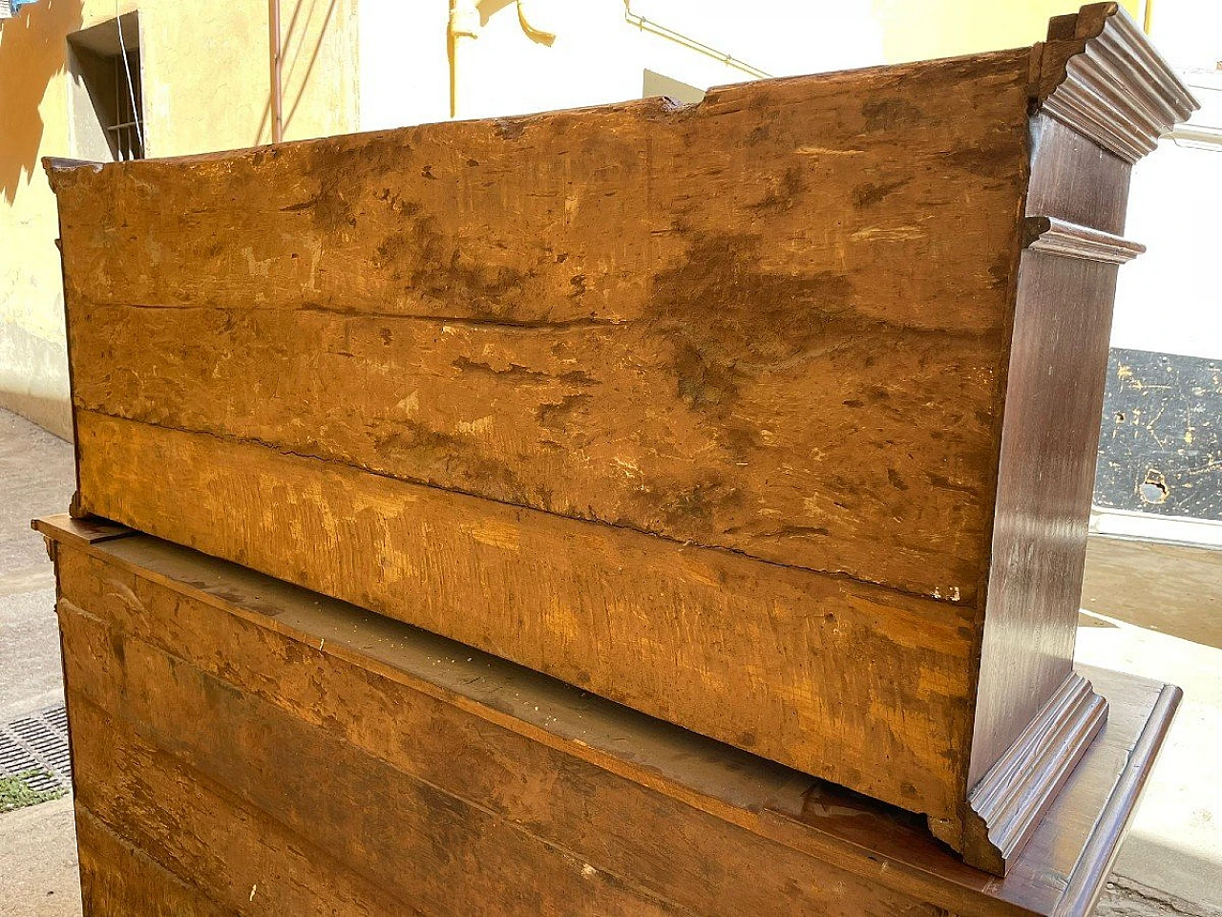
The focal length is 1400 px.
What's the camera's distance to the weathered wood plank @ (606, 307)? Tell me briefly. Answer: Estimated at 1.90 m.
